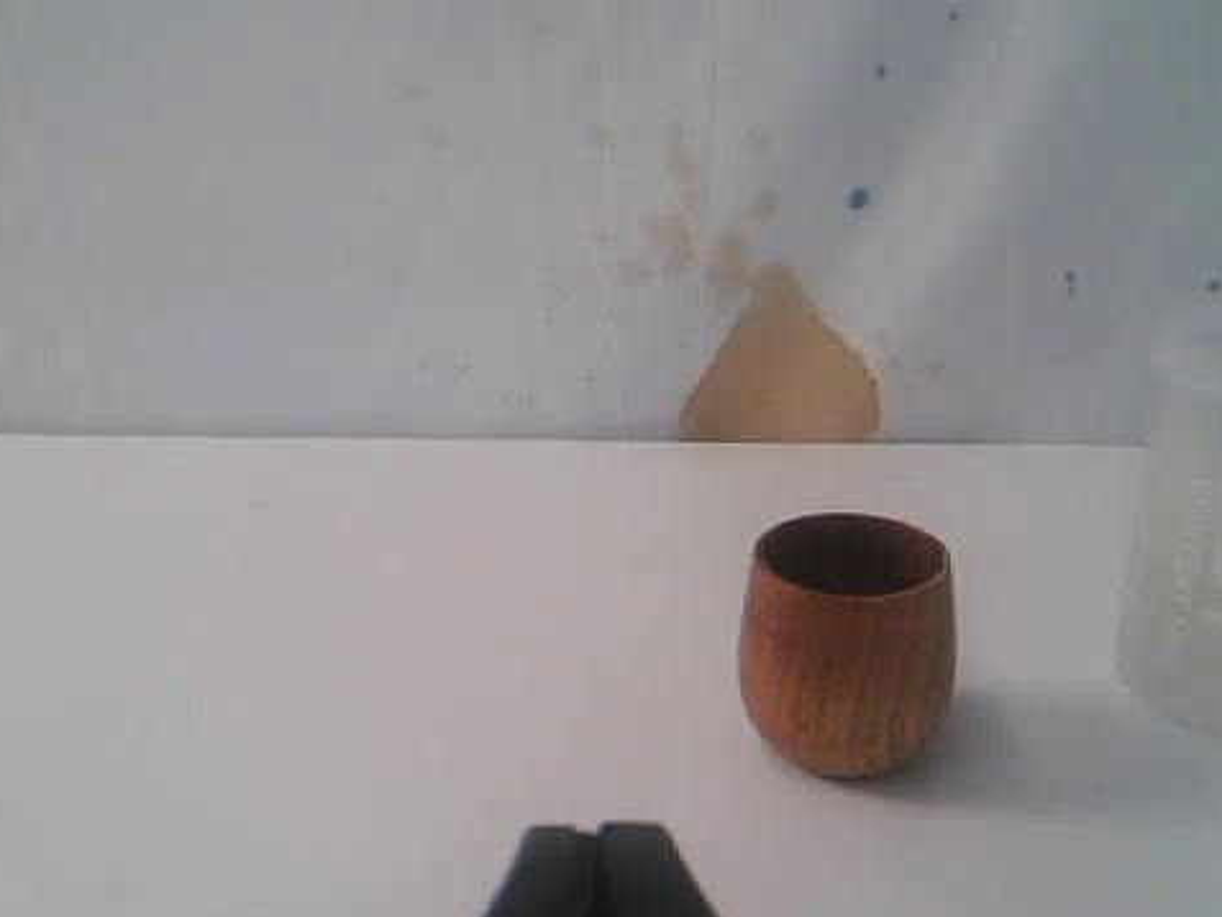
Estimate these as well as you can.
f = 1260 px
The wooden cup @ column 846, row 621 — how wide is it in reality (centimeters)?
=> 7.1 cm
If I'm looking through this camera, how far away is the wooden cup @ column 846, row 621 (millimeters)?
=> 410 mm
